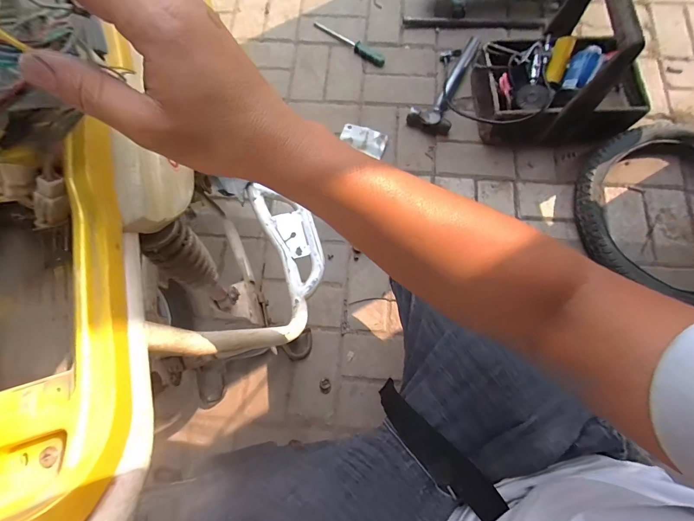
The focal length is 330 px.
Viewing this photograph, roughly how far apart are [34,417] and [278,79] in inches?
36.14

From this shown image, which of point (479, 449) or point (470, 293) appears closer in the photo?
point (470, 293)

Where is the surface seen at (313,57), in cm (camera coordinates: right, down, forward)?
(-9.1, -55.5, 91.5)

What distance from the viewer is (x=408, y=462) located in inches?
14.90

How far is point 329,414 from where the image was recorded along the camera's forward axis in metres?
0.690

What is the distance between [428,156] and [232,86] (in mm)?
738

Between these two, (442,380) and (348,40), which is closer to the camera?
(442,380)

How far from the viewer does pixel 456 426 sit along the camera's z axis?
14.74 inches

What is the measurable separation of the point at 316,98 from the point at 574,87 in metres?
0.609

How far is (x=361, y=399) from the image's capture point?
68.8 cm

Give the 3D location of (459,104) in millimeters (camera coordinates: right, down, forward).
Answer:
(291, -401, 862)

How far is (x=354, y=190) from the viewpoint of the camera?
199 millimetres

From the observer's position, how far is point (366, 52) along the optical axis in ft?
2.958

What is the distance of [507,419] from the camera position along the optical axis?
1.191 feet

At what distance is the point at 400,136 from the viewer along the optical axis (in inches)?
33.39

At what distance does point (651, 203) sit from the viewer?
2.507 ft

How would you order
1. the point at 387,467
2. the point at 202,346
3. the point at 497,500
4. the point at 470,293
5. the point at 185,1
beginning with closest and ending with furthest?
the point at 185,1
the point at 470,293
the point at 202,346
the point at 497,500
the point at 387,467

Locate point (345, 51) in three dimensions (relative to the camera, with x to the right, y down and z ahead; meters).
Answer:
(-0.003, -0.570, 0.914)

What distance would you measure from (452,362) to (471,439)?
83mm

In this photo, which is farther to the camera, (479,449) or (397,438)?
(397,438)

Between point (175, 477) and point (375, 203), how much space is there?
74.2 centimetres

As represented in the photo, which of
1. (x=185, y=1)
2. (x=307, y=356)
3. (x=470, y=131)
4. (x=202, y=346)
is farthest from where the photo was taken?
(x=470, y=131)

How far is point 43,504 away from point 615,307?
31.1 centimetres
